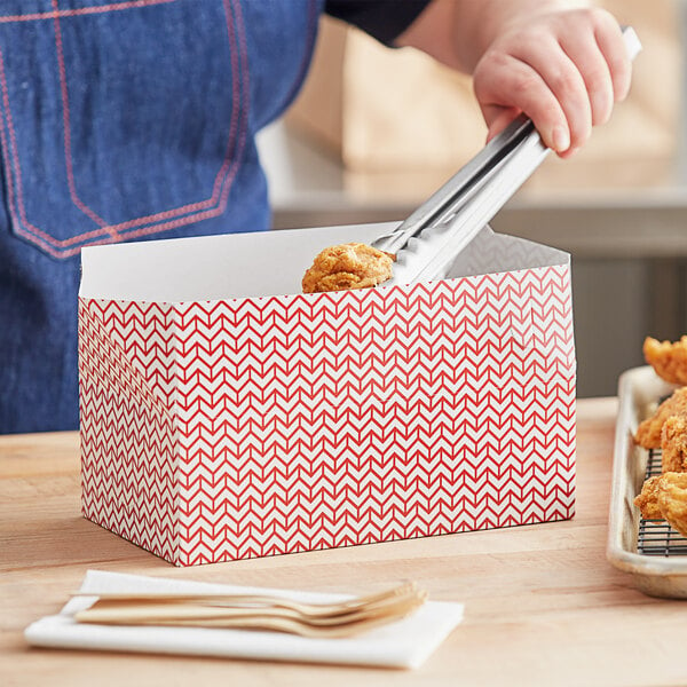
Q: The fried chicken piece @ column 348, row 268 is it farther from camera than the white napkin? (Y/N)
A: Y.
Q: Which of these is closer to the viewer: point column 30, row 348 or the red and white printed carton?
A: red and white printed carton
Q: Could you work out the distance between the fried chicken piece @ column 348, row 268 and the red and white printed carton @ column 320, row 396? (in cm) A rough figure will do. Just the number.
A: 6
